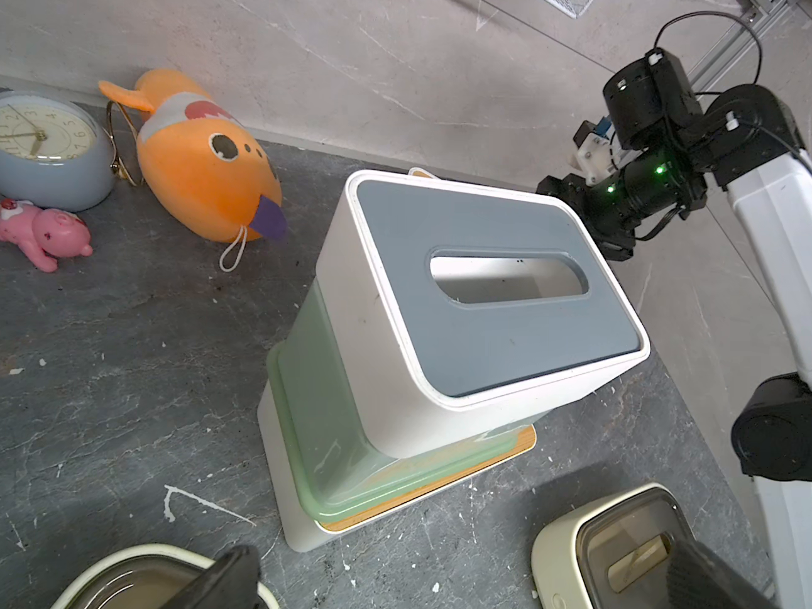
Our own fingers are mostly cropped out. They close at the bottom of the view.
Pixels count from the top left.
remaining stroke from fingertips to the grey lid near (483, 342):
11.0 centimetres
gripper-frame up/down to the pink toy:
up: 1.0 centimetres
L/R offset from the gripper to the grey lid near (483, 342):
right: 0.8 centimetres
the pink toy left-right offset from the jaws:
left: 32.7 centimetres
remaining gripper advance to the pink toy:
25.9 centimetres
